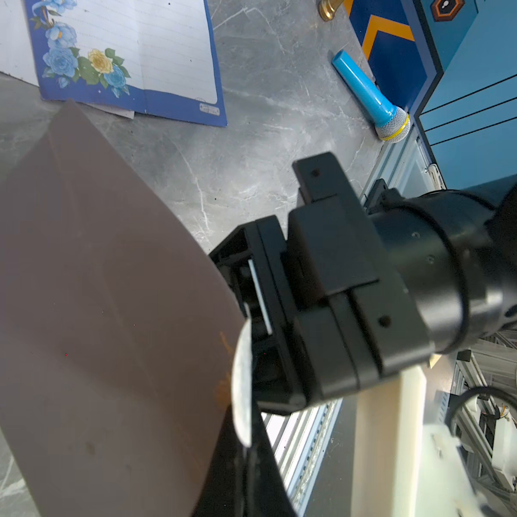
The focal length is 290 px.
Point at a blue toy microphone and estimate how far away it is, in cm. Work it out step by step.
Location: (393, 124)
Opposite edges: (334, 67), (405, 137)
Size in pixels = √((405 - 334)² + (137 - 67)²) = 100 px
Physical size ≈ 16.0 cm
Distance from the camera = focal length · physical size / size in pixels = 290 · 16.0 / 100 = 46.4 cm
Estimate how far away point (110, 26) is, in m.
0.244
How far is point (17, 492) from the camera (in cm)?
19.0
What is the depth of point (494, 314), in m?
0.107
